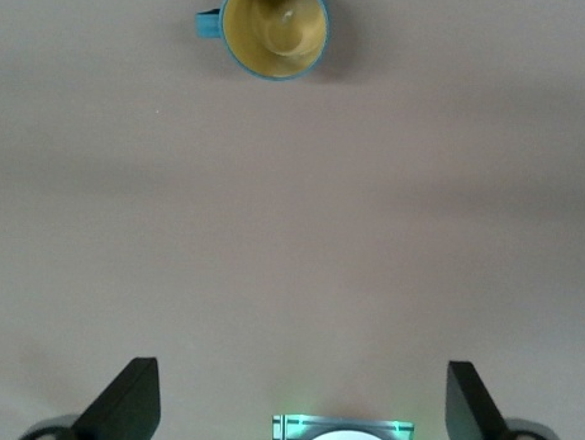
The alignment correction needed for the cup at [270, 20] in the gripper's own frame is 52 millimeters to the left and 186 millimeters up.
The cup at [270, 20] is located 375 millimeters from the end effector's fingertips.
